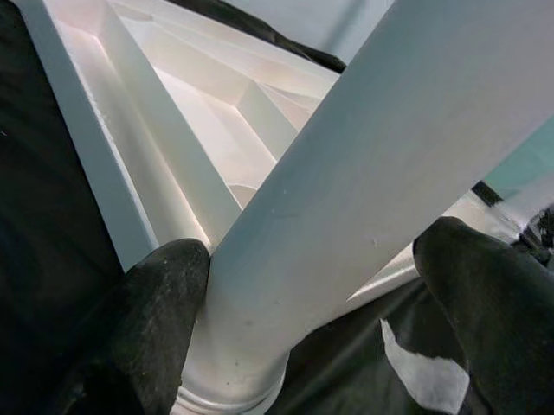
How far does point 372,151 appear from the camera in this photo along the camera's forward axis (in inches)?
2.78

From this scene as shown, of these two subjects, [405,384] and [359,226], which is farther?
[405,384]

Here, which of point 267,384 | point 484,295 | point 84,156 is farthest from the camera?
point 84,156

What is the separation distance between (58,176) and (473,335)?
0.172 m

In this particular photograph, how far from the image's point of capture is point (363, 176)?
7.3cm

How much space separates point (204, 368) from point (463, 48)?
98 mm

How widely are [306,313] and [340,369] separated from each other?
0.375ft

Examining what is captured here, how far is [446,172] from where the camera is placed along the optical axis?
72mm

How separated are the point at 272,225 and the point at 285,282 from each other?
15 millimetres

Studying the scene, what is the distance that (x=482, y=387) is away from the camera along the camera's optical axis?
0.070m

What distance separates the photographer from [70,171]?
16.5cm

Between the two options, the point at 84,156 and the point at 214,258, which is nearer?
the point at 214,258

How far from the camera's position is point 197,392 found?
0.325 ft

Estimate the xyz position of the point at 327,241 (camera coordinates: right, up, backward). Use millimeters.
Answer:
(11, -8, -79)

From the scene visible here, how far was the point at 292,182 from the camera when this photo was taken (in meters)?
0.079

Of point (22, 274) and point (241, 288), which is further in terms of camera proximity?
point (22, 274)

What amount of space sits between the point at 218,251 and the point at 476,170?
0.064 metres

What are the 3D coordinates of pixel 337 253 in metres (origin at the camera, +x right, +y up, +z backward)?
(0.013, -0.011, -0.081)

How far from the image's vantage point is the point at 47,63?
0.194m

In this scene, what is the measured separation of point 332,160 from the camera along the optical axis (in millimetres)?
74

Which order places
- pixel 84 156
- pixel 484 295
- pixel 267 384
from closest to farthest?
pixel 484 295
pixel 267 384
pixel 84 156

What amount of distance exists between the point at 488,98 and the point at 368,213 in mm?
31

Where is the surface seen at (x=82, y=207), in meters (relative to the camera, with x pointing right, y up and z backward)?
(-0.087, 0.000, -0.155)
